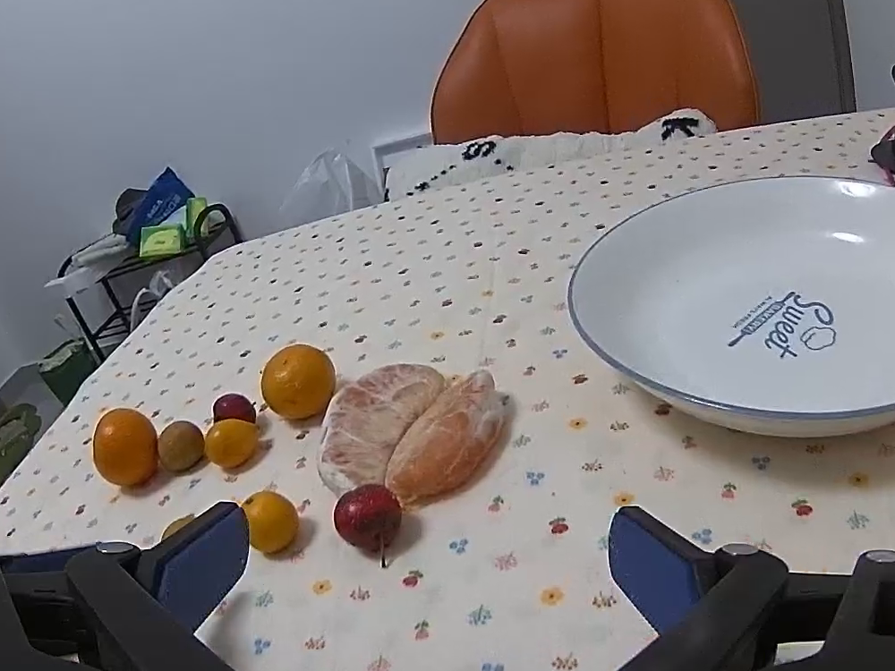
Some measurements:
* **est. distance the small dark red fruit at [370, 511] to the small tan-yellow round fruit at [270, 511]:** 0.05 m
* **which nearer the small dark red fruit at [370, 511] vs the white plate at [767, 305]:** The small dark red fruit
